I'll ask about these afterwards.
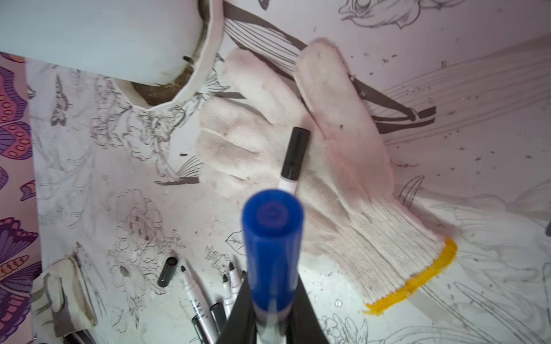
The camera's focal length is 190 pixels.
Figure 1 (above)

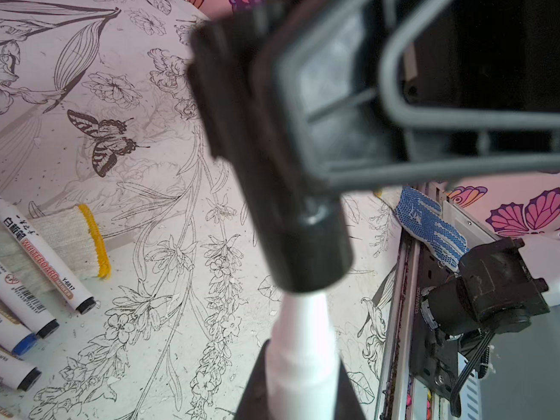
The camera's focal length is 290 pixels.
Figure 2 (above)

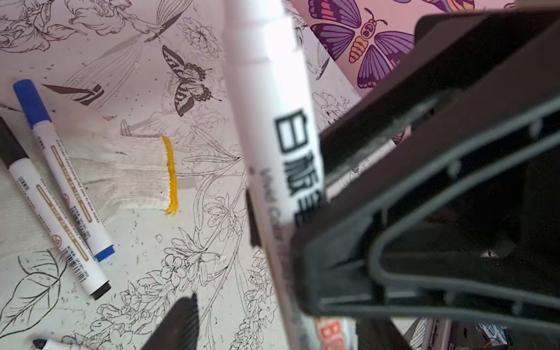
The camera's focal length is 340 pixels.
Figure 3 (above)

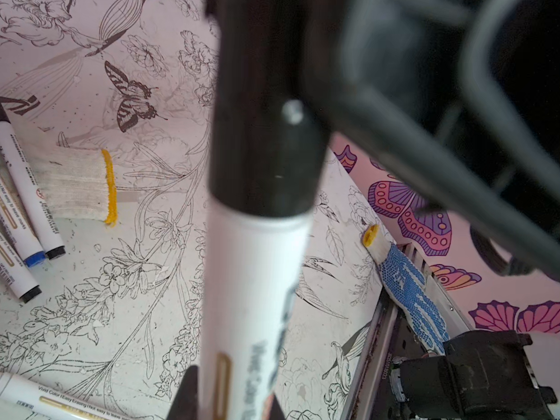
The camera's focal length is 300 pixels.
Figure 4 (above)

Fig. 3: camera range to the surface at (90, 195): 27cm
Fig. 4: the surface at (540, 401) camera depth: 32cm
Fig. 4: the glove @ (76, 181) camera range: 23cm
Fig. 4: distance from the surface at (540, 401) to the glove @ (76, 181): 45cm
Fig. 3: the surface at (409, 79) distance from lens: 8cm
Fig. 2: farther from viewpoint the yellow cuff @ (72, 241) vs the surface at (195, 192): The surface at (195, 192)
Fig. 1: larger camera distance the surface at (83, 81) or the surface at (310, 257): The surface at (83, 81)
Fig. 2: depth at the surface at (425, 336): 38cm
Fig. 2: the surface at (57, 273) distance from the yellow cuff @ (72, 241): 4cm
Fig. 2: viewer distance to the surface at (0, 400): 21cm
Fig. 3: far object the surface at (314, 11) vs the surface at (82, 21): The surface at (314, 11)
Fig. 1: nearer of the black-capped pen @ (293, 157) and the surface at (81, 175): The black-capped pen @ (293, 157)
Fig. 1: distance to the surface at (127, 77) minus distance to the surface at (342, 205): 4cm
